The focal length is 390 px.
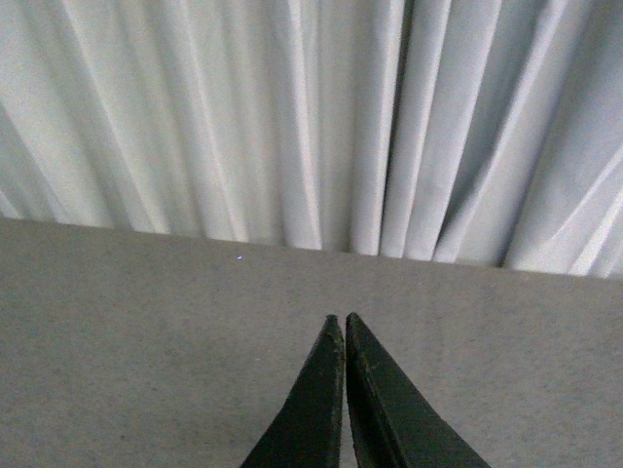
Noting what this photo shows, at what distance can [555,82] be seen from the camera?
15.58 inches

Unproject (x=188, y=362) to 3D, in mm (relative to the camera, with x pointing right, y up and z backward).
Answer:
(-136, -136, -426)

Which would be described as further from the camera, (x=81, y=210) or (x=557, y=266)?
(x=81, y=210)

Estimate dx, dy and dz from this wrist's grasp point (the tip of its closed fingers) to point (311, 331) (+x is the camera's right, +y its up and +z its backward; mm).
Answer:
(-9, -88, -360)

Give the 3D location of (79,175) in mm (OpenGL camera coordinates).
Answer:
(-377, 101, -623)

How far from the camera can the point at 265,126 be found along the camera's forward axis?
509 millimetres

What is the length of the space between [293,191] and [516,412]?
1.195ft

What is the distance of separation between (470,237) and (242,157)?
13.19 inches

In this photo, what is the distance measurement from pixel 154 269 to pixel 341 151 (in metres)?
0.321

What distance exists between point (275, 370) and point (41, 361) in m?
0.265

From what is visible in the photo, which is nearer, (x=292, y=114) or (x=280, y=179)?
(x=292, y=114)

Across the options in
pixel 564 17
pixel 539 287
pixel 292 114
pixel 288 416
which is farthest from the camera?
pixel 539 287

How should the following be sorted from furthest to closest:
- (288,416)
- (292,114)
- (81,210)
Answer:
(81,210) > (292,114) > (288,416)

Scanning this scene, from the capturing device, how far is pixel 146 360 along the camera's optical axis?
0.430 meters

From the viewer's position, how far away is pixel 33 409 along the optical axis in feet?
1.252

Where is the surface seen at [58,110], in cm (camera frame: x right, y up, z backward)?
(-37.3, 18.8, -56.6)

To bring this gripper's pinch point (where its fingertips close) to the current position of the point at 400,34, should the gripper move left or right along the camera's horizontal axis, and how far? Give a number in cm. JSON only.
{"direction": "right", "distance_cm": 8.2}

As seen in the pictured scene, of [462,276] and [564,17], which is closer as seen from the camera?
[564,17]

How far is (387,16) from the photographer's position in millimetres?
372

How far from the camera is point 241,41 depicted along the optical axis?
45.2 centimetres

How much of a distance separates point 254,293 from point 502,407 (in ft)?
1.026

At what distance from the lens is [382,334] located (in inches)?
17.75

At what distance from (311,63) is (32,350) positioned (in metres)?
0.462

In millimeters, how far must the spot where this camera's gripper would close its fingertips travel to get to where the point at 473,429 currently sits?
323

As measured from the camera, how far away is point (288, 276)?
54.9 cm

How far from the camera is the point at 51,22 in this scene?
483mm

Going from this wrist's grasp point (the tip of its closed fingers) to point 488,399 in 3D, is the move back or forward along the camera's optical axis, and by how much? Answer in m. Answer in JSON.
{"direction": "forward", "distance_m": 0.273}
